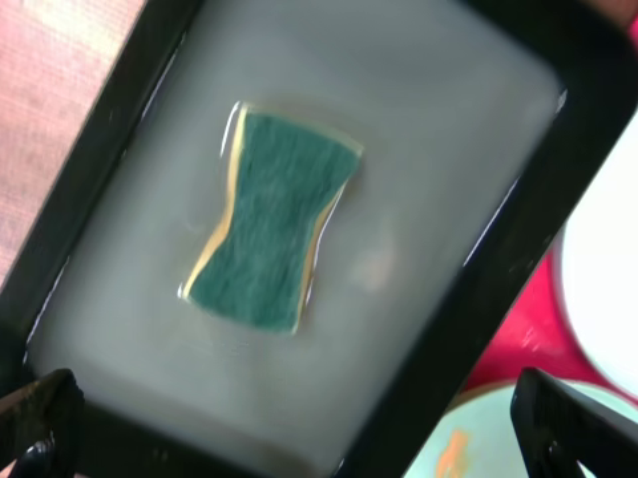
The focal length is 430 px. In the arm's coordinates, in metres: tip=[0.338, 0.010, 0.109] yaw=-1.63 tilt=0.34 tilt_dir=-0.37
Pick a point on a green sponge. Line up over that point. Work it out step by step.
Green sponge: pixel (293, 159)
Where the gripper would land: (273, 290)
Gap right in the image ≈ 0.008 m
Gap up in the image ≈ 0.055 m
Image right, in the arm's axes = (cos(yaw), sin(yaw)) = (cos(-1.63), sin(-1.63)) = (-0.059, -0.998)
Image up, in the arm's axes = (-sin(yaw), cos(yaw)) = (0.998, -0.059)
Move = gap right · image right + gap up · image up = 0.008 · (-0.059, -0.998) + 0.055 · (0.998, -0.059) = (0.054, -0.011) m
Goal = tip + move = (0.338, 0.010) + (0.054, -0.011) = (0.392, -0.001) m
Distance to move = √(0.054² + (-0.011)²) = 0.055 m
Lined up to begin with (within 0.02 m)? 0.055 ≥ 0.02, so no
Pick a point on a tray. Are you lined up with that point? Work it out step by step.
Tray: pixel (140, 442)
Where the gripper would land: (273, 290)
Gap right in the image ≈ -0.063 m
Gap up in the image ≈ -0.083 m
Image right, in the arm's axes = (cos(yaw), sin(yaw)) = (cos(-1.63), sin(-1.63)) = (-0.059, -0.998)
Image up, in the arm's axes = (-sin(yaw), cos(yaw)) = (0.998, -0.059)
Move = gap right · image right + gap up · image up = -0.063 · (-0.059, -0.998) + (-0.083) · (0.998, -0.059) = (-0.079, 0.068) m
Goal = tip + move = (0.338, 0.010) + (-0.079, 0.068) = (0.259, 0.078) m
Distance to move = √((-0.079)² + 0.068²) = 0.104 m
Lined up (within 0.02 m)? 0.104 ≥ 0.02, so no
